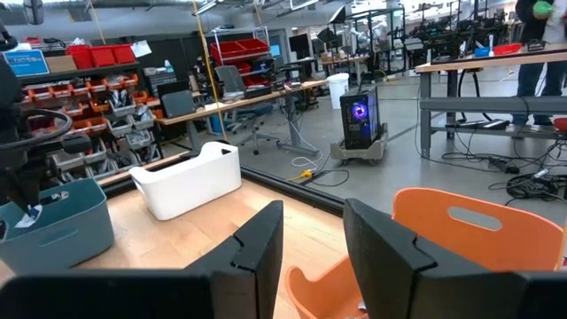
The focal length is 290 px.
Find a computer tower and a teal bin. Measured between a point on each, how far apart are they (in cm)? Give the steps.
Computer tower: pixel (359, 102), depth ≈ 257.8 cm
Teal bin: pixel (69, 236), depth ≈ 41.0 cm
Difference in the image plane ≈ 117.0 cm
Depth difference = 257.8 - 41.0 = 216.8 cm
Straight-line distance = √(difference in the image plane² + depth difference²) = √(117.0² + 216.8²) = 246.4 cm
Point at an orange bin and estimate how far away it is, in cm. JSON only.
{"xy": [518, 247], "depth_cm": 25.2}
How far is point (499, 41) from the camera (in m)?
2.386
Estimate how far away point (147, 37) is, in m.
4.482
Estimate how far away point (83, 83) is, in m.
2.381
